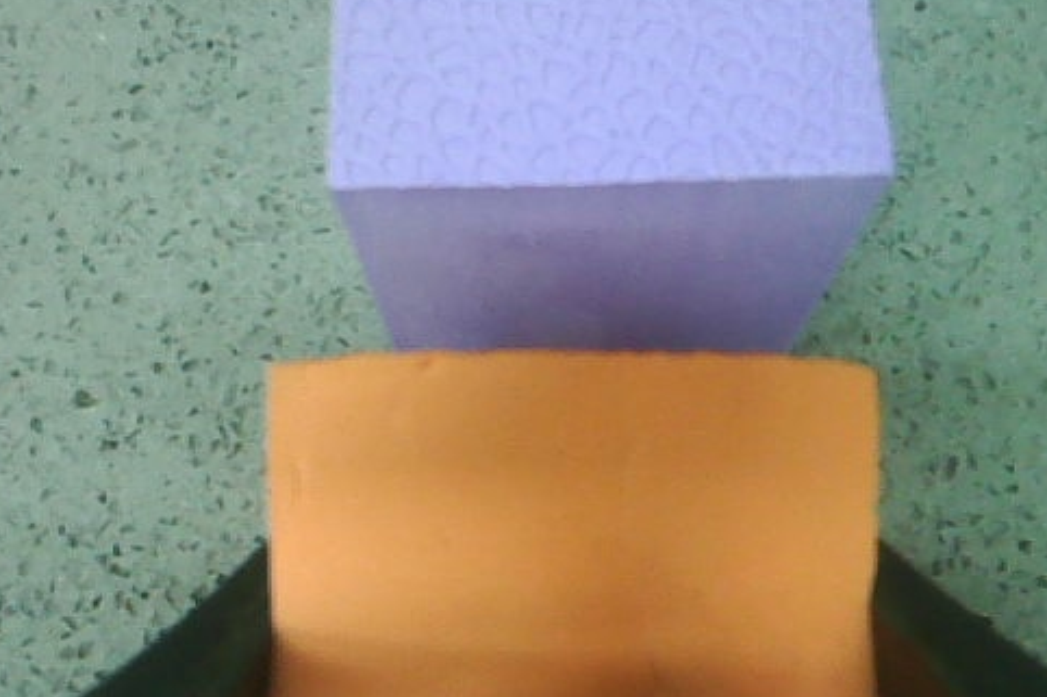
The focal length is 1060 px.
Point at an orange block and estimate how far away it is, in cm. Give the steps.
Pixel: (574, 672)
Endpoints: (276, 637), (869, 637)
Apparent span = 869 - 276 = 593 px
Actual span ≈ 5.3 cm
Depth = focal length × actual span / apparent span = 1060 × 5.3 / 593 = 9.5 cm
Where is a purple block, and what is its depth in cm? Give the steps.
Pixel: (613, 135)
Endpoints: (333, 115), (885, 115)
Apparent span = 885 - 333 = 552 px
Actual span ≈ 5.9 cm
Depth = focal length × actual span / apparent span = 1060 × 5.9 / 552 = 11.3 cm
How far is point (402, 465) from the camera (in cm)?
9.3
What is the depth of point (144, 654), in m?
0.09
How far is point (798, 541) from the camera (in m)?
0.10
